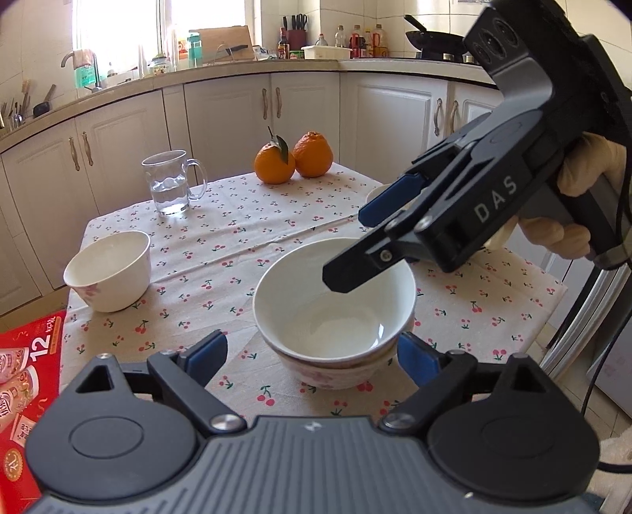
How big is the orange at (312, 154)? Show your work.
Physical size ≈ 7.5 cm
Endpoints: (295, 163), (329, 146)
Size in pixels = √((329 − 295)² + (163 − 146)²) = 38 px
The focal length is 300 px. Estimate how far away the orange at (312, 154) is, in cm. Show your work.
Distance = focal length × physical size ÷ size in pixels = 300 × 7.5 ÷ 38 = 59.2 cm
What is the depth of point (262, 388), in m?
0.21
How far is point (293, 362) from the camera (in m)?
0.16
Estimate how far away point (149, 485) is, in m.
0.04
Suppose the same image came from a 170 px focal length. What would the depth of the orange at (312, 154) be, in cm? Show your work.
Distance = focal length × physical size ÷ size in pixels = 170 × 7.5 ÷ 38 = 33.6 cm
